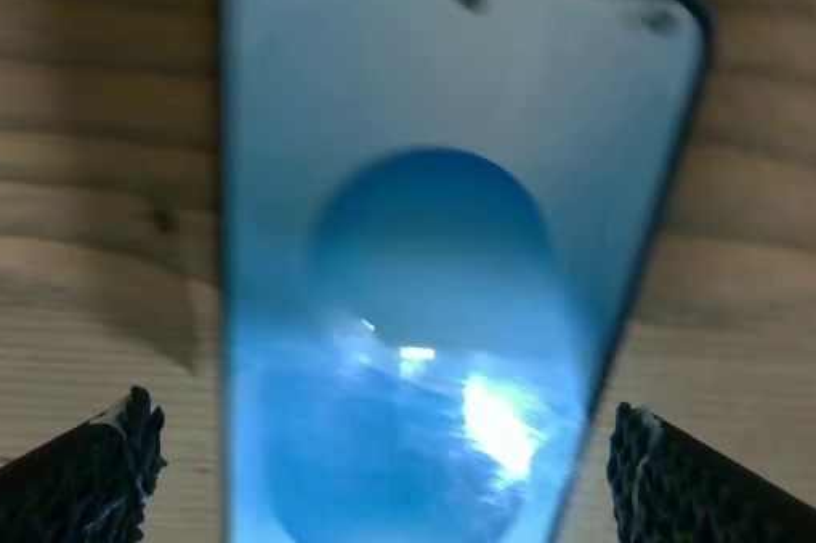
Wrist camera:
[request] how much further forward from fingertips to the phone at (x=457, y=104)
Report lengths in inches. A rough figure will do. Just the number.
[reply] 1
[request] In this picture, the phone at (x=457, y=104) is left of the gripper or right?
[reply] right
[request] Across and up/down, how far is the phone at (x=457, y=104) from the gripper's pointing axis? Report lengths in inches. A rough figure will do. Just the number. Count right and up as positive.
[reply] (1, 2)
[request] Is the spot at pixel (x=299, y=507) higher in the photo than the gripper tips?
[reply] no
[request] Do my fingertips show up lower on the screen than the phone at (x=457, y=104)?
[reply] yes
